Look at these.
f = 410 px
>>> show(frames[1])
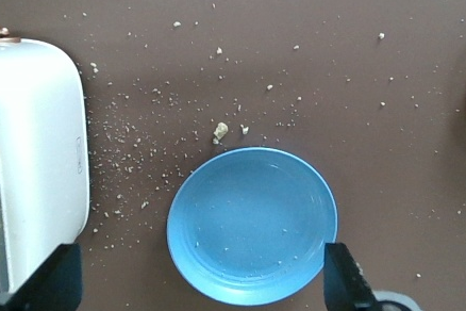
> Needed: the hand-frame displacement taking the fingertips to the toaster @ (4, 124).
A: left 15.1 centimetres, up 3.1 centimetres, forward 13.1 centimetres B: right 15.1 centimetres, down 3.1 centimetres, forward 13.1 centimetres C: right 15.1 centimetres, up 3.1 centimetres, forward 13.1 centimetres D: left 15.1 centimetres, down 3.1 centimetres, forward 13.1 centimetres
A: left 15.1 centimetres, up 3.1 centimetres, forward 13.1 centimetres
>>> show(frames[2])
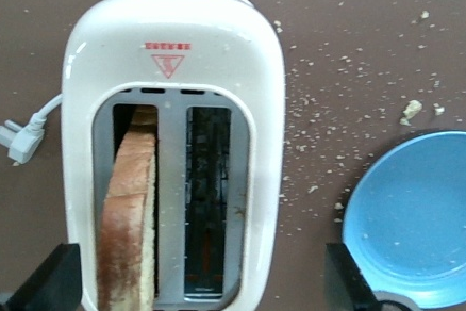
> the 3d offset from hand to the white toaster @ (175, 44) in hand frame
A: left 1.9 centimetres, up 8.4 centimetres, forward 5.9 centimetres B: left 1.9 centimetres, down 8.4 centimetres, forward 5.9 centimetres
A: left 1.9 centimetres, up 8.4 centimetres, forward 5.9 centimetres
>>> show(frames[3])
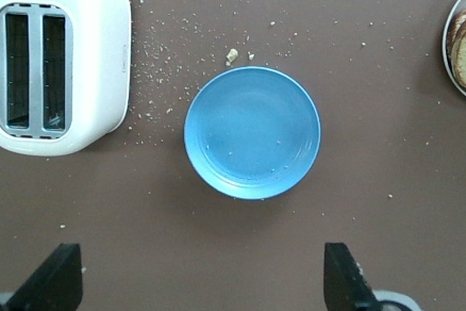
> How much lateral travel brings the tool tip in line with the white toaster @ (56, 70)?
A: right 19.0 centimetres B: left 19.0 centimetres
B: left 19.0 centimetres
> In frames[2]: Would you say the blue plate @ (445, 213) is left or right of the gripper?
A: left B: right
B: right
